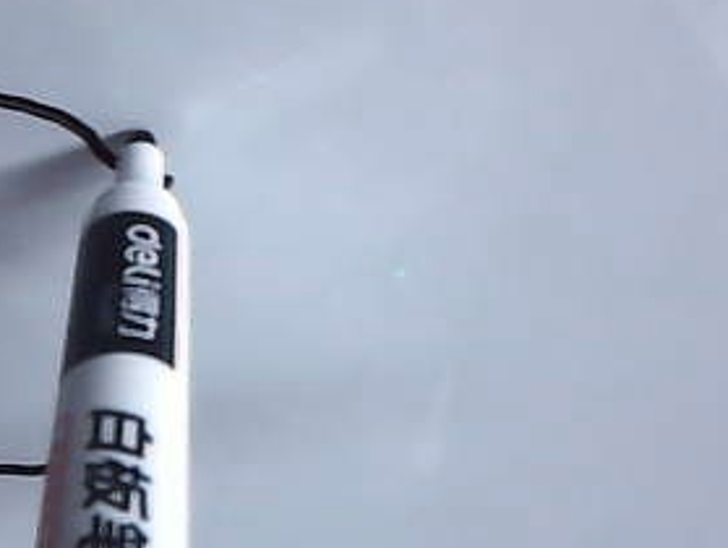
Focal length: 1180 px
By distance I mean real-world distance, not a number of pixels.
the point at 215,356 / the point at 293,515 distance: 3.5 cm
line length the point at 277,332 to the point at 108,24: 5.8 cm
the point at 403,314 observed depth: 19.3 cm
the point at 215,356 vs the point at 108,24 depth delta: 2.6 cm
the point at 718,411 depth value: 19.6 cm
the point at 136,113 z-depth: 18.1 cm
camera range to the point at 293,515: 21.5 cm
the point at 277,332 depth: 19.7 cm
